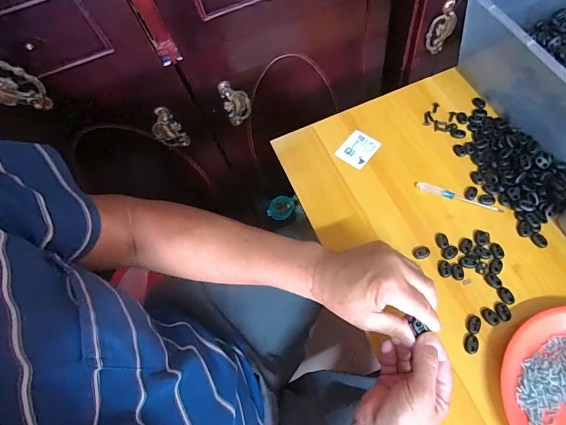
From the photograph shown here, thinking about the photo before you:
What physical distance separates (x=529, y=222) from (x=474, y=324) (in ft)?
0.539

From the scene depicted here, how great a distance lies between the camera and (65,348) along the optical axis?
241 mm

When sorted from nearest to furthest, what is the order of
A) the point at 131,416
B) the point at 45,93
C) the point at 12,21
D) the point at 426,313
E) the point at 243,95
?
the point at 131,416 → the point at 426,313 → the point at 12,21 → the point at 45,93 → the point at 243,95

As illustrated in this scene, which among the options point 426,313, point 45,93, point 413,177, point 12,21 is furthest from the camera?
point 413,177

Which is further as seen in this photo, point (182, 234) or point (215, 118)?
point (215, 118)

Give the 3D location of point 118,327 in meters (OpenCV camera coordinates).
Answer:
(-0.127, 0.091, 0.290)

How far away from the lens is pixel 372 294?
324mm

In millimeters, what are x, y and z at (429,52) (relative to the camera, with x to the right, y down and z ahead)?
(246, -267, 573)

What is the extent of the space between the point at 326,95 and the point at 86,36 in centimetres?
36.5

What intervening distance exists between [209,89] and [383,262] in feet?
1.233

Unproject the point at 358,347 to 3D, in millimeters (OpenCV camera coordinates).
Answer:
(194, 344, 870)

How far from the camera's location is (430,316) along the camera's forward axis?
13.11 inches

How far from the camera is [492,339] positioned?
394mm

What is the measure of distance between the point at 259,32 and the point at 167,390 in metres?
0.437

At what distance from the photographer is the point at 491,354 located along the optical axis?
0.386 meters

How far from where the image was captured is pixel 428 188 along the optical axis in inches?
19.49

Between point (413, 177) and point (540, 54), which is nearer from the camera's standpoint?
point (540, 54)

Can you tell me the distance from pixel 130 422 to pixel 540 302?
455 mm

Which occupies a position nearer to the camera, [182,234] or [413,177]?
[182,234]

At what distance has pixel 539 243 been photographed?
43.4 cm

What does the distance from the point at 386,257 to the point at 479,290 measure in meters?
0.183

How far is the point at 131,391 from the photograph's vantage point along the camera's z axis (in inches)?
10.72

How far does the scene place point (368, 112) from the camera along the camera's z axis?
0.573m
